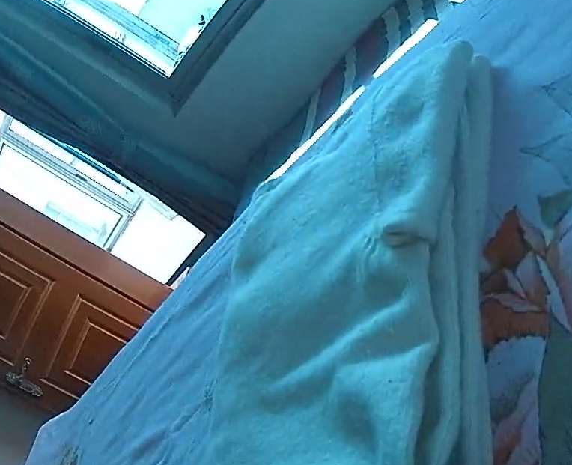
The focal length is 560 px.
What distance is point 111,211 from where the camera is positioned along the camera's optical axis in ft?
15.030

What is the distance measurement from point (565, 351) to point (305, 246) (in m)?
0.118

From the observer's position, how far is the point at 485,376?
14.8cm

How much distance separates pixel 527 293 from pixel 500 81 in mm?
149

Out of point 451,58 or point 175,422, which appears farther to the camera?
point 175,422

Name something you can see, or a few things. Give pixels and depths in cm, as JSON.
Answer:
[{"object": "wooden cabinet", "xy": [4, 295], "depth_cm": 252.9}]

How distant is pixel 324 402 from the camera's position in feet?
0.546

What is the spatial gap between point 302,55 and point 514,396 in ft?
6.381

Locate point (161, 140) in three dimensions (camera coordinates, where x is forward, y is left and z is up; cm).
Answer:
(225.5, 51.6, 38.9)

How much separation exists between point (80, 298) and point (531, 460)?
2.864m

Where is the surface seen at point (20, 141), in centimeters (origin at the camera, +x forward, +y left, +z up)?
(423.8, 220.1, 83.8)

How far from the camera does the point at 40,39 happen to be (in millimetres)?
2018

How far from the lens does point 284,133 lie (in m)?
2.020

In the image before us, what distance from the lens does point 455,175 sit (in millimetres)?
231

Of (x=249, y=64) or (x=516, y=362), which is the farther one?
(x=249, y=64)

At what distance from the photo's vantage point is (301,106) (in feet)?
6.788

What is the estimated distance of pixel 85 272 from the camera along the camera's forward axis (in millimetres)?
2859

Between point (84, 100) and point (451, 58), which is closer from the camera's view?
point (451, 58)
